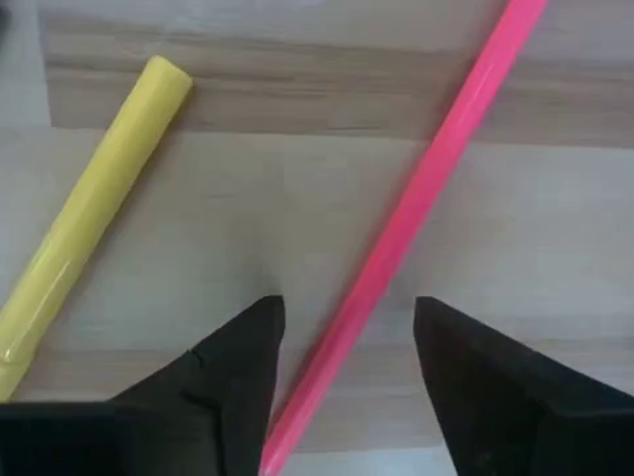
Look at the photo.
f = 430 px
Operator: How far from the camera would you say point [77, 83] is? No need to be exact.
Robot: 85 mm
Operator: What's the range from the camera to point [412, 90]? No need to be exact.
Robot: 95 mm
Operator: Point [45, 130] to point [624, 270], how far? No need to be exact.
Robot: 147 mm
